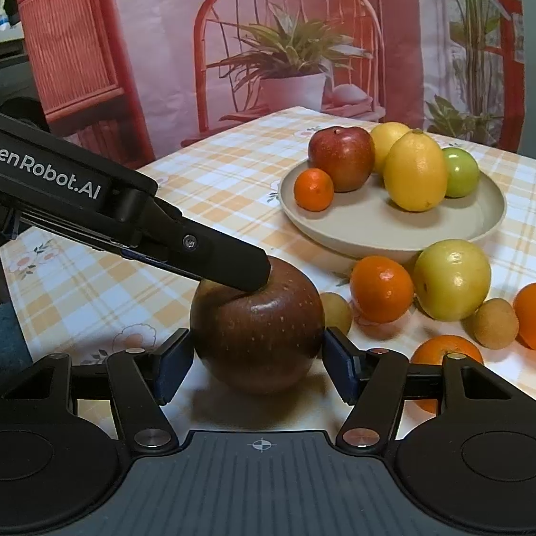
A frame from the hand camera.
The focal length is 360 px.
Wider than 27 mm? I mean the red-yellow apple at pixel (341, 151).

Yep.

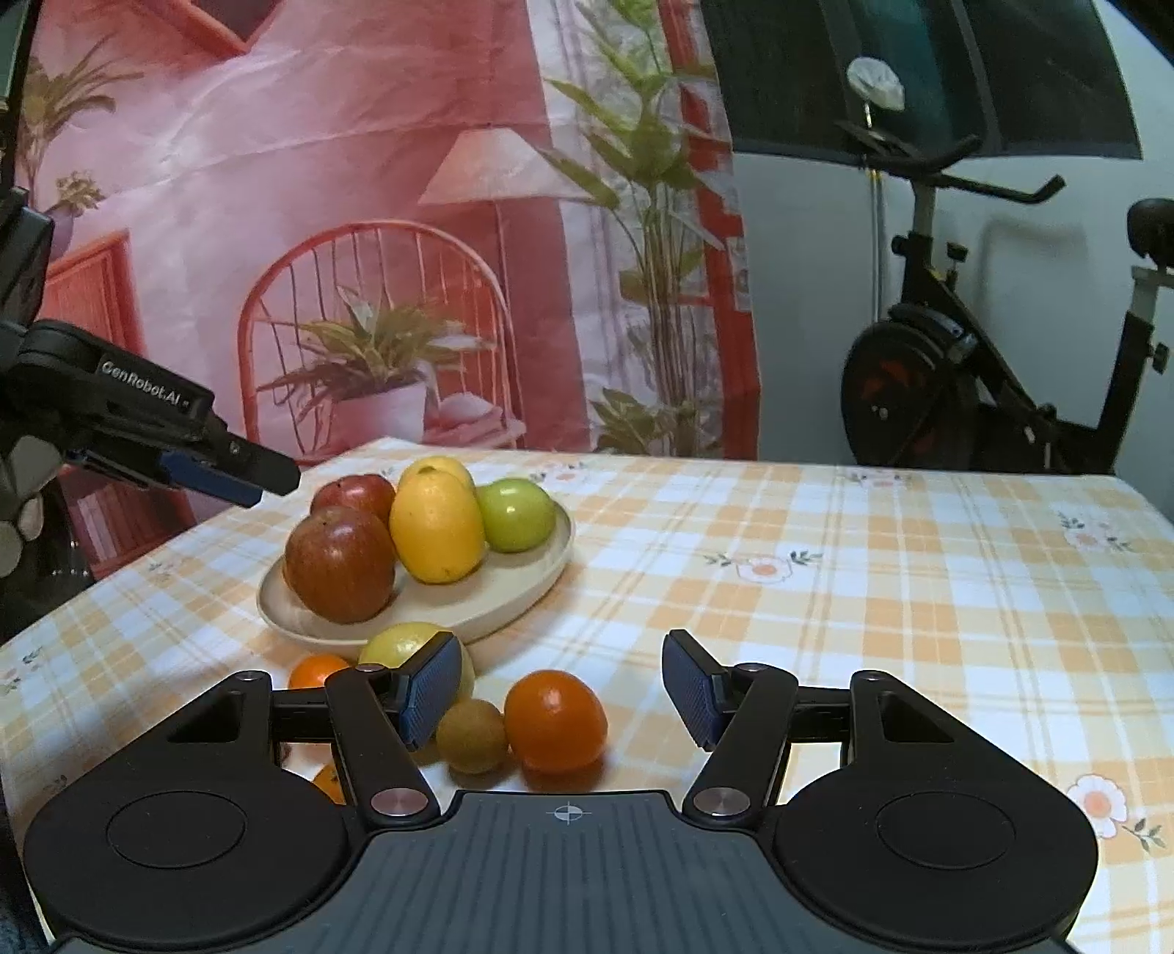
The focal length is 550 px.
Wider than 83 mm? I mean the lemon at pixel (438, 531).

Nope.

